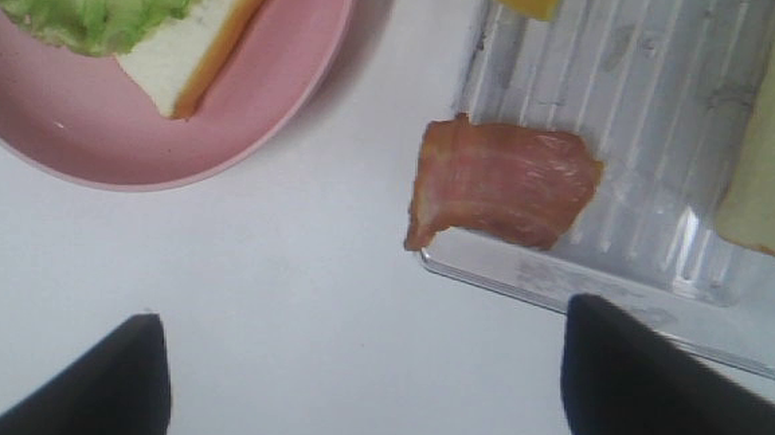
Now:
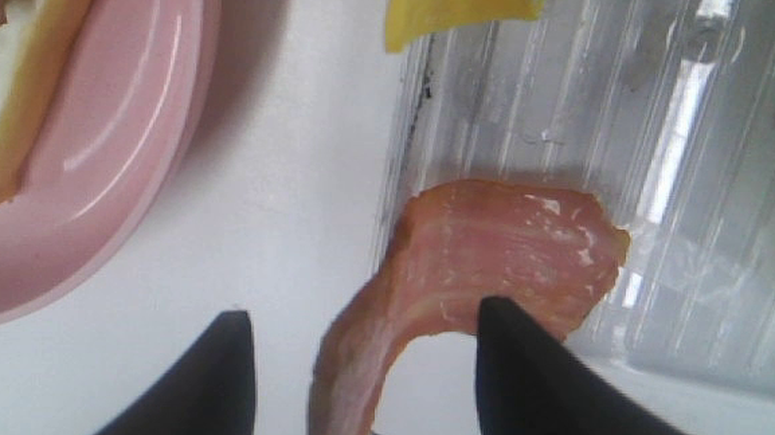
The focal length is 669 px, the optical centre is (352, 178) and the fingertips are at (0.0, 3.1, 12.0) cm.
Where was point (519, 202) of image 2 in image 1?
[530, 141]
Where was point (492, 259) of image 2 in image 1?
[510, 181]
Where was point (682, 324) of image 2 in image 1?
[635, 234]
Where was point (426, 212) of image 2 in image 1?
[470, 139]
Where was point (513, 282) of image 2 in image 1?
[524, 198]
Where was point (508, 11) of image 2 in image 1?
[533, 12]
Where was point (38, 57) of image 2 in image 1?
[237, 16]
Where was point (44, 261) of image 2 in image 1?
[204, 158]
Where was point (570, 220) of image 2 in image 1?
[563, 154]
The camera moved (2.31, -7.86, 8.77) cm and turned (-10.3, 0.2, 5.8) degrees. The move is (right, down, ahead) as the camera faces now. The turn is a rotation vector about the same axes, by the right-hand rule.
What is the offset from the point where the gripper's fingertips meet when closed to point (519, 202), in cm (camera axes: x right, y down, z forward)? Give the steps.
Same point in image 1: (530, 141)
Lens distortion: small
With the camera's turn undone = (530, 141) rotated by (10.3, -0.2, -5.8) degrees = (522, 0)
Parallax in y = 0 - 202 = -202 px
Pixels from centre = 0 - 178 = -178 px
Depth = (focal length · move down - pixels from centre · move ahead) / parallax = (669 · (-7.86) - (-178) · 8.77) / (-202) = (-5258.34 - (-1561.06)) / (-202) = -3697.28 / (-202) = 18.3 cm
Right of the camera = (x - centre x) · depth / focal length = (519 - 352) · 18.3 / 669 = 4.6 cm
Down from the camera = (y - centre y) · depth / focal length = (202 - 178) · 18.3 / 669 = 0.7 cm
From the fingertips = (right, down, depth) - fingertips = (4.6, 0.7, 18.3) - (0.0, 3.1, 12.0) = (4.6, -2.4, 6.3) cm
Between the fingers? no
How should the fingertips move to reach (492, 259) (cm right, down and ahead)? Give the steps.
Same point in image 1: (510, 181)
Lens distortion: small
With the camera's turn undone = (510, 181) rotated by (10.3, -0.2, -5.8) degrees = (504, 43)
Parallax in y = 43 - 259 = -216 px
Pixels from centre = 43 - 178 = -135 px
Depth = (focal length · move down - pixels from centre · move ahead) / parallax = (669 · (-7.86) - (-135) · 8.77) / (-216) = (-5258.34 - (-1183.95)) / (-216) = -4074.39 / (-216) = 18.9 cm
Right of the camera = (x - centre x) · depth / focal length = (492 - 352) · 18.9 / 669 = 4.0 cm
Down from the camera = (y - centre y) · depth / focal length = (259 - 178) · 18.9 / 669 = 2.3 cm
From the fingertips = (right, down, depth) - fingertips = (4.0, 2.3, 18.9) - (0.0, 3.1, 12.0) = (4.0, -0.8, 6.9) cm
Between the fingers? no
